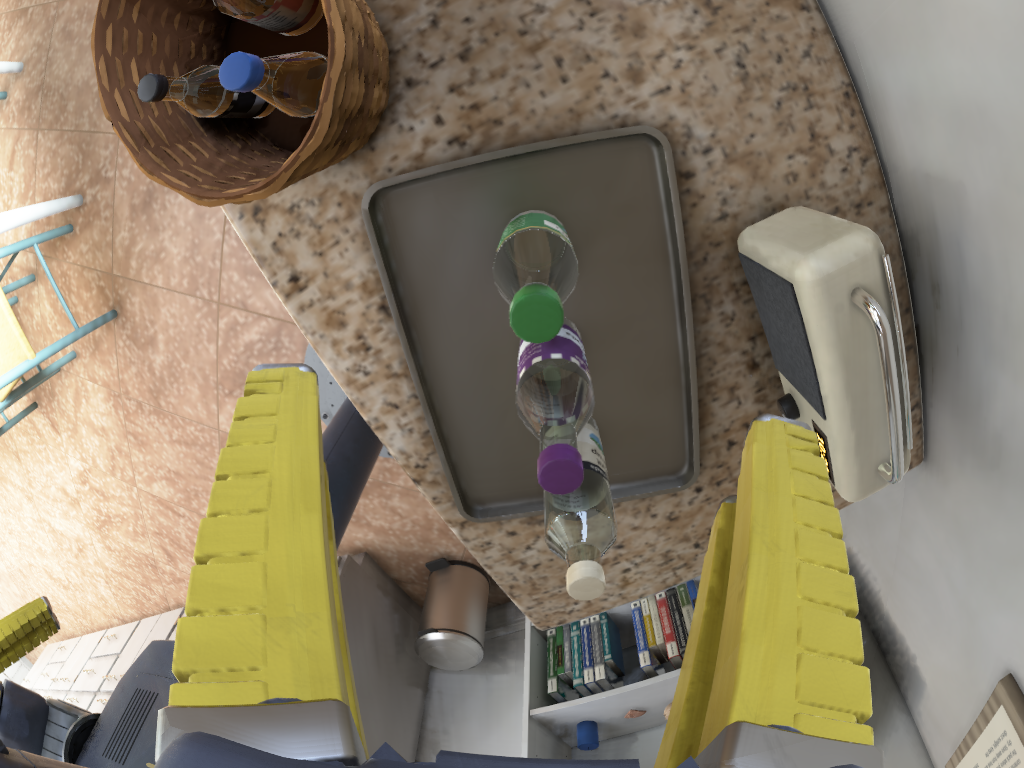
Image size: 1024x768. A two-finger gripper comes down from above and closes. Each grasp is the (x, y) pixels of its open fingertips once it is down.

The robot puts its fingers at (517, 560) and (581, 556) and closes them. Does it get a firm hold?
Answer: No

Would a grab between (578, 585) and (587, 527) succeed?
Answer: Yes

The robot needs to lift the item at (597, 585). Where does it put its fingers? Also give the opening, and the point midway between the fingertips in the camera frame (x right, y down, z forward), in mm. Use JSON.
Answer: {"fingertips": [[551, 561], [614, 554]], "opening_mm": 48, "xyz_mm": [54, 133, 368]}

